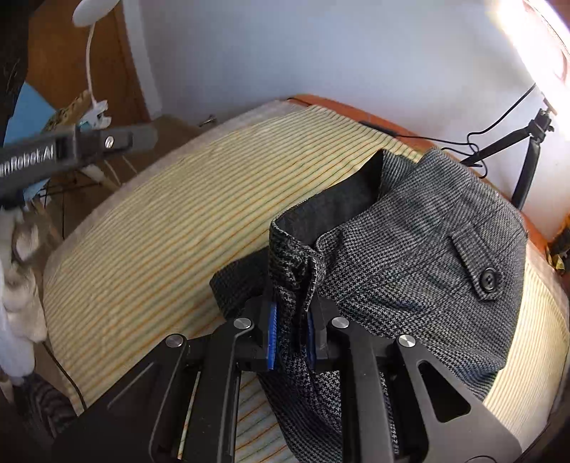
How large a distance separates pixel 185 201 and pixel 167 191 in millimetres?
36

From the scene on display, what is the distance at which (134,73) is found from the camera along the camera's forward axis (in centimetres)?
89.2

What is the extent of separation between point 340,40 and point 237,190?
1.091 ft

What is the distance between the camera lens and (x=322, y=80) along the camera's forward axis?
36.8cm

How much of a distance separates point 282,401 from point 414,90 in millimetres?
413

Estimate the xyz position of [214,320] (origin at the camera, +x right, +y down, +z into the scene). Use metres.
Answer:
(-0.050, 0.067, 0.139)

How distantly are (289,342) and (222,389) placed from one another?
0.180ft

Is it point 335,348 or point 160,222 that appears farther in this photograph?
point 160,222

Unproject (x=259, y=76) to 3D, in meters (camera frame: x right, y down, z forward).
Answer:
(-0.067, -0.379, 0.465)

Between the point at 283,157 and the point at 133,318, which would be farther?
the point at 283,157

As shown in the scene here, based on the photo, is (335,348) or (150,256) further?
(150,256)

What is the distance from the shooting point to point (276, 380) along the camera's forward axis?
95mm

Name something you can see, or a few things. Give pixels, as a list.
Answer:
- grey pants [420,270]

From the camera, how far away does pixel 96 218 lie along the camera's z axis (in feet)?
0.684

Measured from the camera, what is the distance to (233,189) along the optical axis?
0.221 meters

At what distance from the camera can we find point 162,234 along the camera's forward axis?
0.619ft

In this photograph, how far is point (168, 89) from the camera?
877mm

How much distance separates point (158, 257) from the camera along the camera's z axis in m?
0.173
